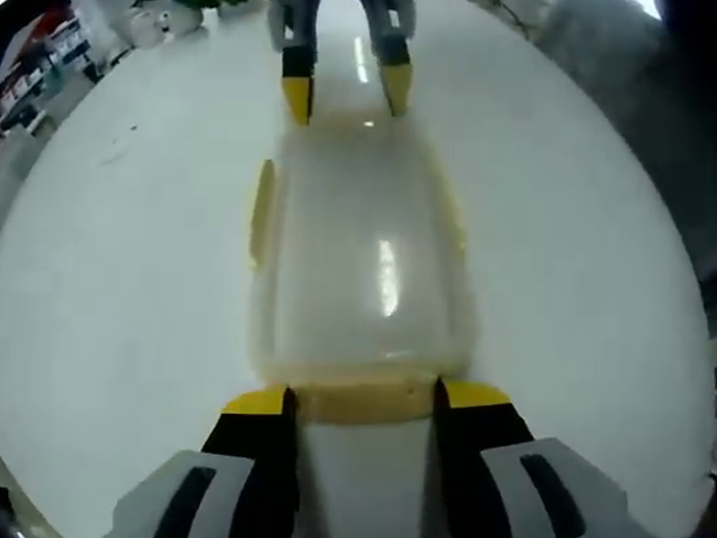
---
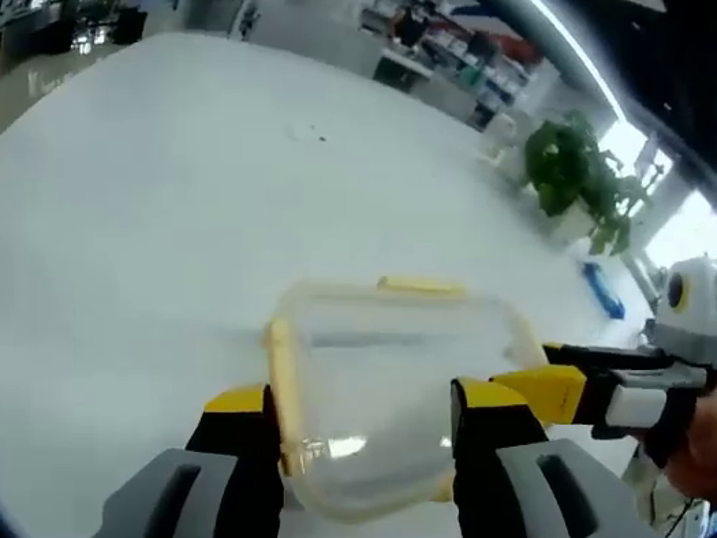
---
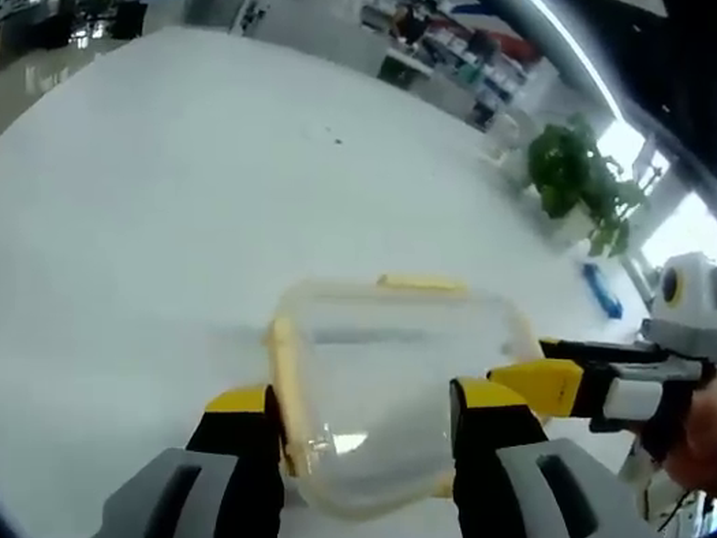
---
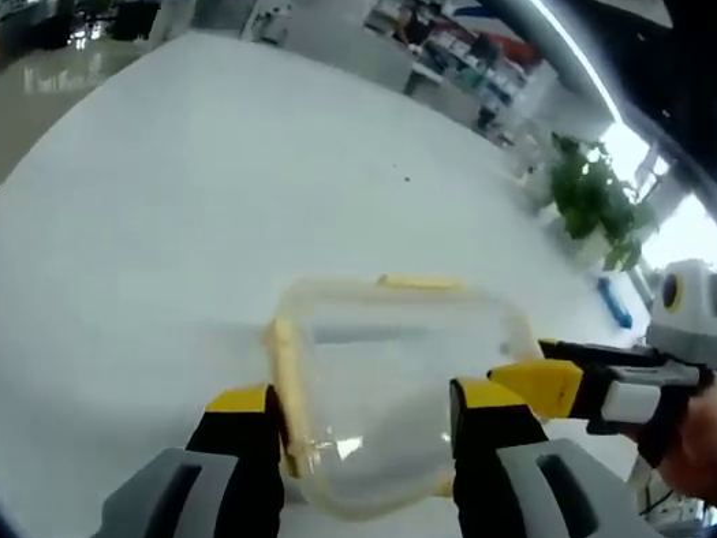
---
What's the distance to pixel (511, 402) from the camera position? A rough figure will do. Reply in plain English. 8 cm from the camera.
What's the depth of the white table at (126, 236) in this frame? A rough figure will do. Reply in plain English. It's 17 cm away.
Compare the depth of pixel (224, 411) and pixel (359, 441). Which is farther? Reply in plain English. Pixel (359, 441), it's more distant.
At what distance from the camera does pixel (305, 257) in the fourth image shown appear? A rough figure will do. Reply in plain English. About 25 cm from the camera.
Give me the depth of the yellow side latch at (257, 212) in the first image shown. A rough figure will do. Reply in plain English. 18 cm, roughly.
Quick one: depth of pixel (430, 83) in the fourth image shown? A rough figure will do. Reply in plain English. Roughly 230 cm from the viewpoint.
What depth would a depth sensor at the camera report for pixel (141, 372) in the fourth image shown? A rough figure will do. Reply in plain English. 13 cm, roughly.
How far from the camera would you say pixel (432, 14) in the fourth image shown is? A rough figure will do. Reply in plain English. It's 286 cm away.
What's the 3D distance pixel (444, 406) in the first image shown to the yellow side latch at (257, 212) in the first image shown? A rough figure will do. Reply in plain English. It comes to 16 cm.
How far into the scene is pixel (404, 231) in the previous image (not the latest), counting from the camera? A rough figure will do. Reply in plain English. Depth: 33 cm.
